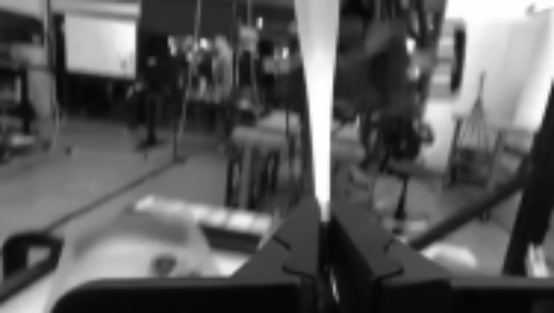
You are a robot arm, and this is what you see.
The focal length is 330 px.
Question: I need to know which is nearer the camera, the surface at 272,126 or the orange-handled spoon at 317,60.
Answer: The orange-handled spoon at 317,60

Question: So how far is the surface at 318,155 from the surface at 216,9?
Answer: 4807 mm

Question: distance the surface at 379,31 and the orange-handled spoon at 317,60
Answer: 168 mm

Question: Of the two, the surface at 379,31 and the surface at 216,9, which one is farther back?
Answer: The surface at 216,9

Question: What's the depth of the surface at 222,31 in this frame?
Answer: 4460 mm

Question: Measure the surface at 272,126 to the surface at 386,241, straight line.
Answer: 2011 mm

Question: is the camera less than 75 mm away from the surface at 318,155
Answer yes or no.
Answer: No

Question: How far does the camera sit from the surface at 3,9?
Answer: 3000 mm

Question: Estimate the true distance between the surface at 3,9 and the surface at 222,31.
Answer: 2268 mm

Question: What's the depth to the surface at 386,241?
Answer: 71 mm

